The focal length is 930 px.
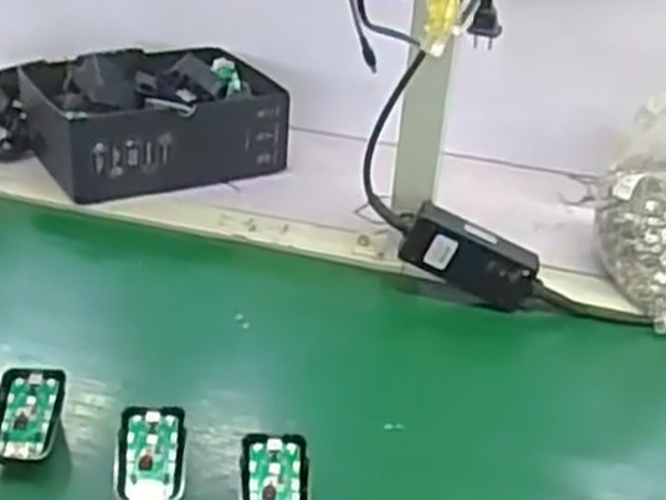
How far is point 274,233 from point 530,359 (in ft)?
0.892

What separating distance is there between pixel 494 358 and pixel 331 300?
0.162 metres

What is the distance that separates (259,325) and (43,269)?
230mm

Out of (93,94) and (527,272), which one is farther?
(93,94)

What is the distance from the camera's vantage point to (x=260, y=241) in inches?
35.02

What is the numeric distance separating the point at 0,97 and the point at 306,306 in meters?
0.479

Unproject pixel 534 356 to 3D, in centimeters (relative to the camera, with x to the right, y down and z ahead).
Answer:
(18.7, 9.9, 86.6)

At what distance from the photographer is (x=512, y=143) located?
116.4 centimetres

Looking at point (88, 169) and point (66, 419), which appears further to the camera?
point (88, 169)

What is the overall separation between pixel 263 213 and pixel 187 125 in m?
0.119

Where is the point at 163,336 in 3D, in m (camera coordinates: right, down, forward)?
(-0.160, 0.082, 0.881)

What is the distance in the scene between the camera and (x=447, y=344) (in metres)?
0.846

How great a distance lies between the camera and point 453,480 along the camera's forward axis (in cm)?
84.9

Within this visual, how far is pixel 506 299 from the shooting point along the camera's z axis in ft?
2.683

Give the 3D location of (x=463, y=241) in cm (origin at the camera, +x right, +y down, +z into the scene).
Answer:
(11.3, -0.7, 80.3)

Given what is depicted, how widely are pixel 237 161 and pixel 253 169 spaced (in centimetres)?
2.2

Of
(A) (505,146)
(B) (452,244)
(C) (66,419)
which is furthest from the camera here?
(A) (505,146)

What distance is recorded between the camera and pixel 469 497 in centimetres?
85.6

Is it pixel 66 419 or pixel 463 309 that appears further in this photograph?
pixel 463 309

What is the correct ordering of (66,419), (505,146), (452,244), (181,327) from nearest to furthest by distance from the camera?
1. (66,419)
2. (452,244)
3. (181,327)
4. (505,146)

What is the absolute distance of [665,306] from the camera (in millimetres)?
813

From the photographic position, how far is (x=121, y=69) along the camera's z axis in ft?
3.365

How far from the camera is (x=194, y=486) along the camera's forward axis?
0.602 meters
